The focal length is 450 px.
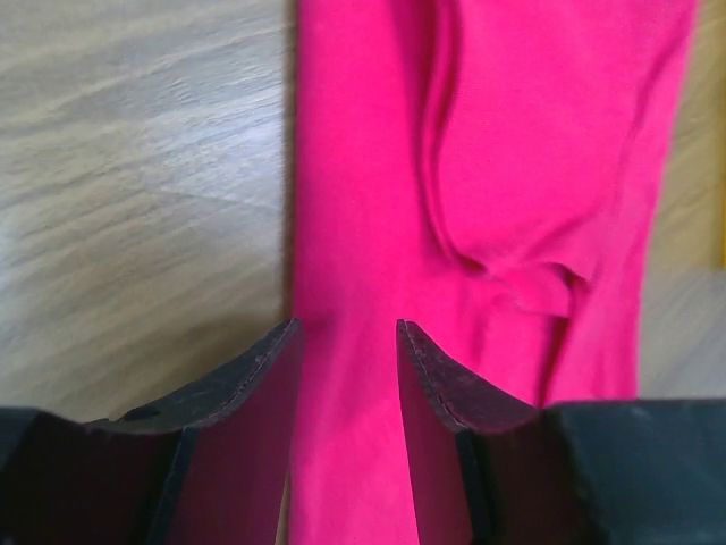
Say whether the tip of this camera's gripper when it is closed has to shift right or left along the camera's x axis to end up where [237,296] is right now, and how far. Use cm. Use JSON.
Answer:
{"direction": "left", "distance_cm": 3.8}

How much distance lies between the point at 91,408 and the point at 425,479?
104mm

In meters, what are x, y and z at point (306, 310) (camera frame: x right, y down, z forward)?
(-0.022, 0.011, 0.161)

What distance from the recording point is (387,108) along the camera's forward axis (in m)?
0.164

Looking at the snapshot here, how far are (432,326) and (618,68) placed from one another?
0.591 ft

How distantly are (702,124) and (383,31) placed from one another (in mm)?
293

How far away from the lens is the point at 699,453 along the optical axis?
3.2 centimetres

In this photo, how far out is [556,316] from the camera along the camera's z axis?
0.812ft

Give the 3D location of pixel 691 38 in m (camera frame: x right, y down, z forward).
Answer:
(0.196, -0.145, 0.266)

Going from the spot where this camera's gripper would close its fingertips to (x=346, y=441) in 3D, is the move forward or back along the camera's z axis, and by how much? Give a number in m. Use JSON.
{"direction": "forward", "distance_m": 0.032}

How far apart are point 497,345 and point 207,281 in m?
0.149

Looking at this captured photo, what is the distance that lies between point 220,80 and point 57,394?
104mm

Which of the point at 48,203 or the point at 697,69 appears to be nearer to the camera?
the point at 48,203

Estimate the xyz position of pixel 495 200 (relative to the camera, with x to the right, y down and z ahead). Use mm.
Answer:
(58, -36, 201)

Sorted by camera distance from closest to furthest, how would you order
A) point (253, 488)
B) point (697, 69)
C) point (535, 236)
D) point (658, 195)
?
1. point (253, 488)
2. point (535, 236)
3. point (658, 195)
4. point (697, 69)

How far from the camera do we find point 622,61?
24.2 centimetres

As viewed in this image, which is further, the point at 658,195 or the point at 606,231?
the point at 658,195

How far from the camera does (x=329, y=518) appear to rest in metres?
0.183

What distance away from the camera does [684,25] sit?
260 mm

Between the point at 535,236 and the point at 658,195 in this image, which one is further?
the point at 658,195

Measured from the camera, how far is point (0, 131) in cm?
10.8

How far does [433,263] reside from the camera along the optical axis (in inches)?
7.53

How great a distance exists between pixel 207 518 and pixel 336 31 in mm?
145

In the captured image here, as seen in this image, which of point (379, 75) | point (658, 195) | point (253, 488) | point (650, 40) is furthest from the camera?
point (658, 195)

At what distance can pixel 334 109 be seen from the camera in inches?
5.98

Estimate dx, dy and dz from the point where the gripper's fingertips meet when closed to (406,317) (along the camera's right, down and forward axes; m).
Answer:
(0.023, 0.000, 0.038)

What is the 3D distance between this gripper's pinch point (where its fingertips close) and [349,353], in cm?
2.6
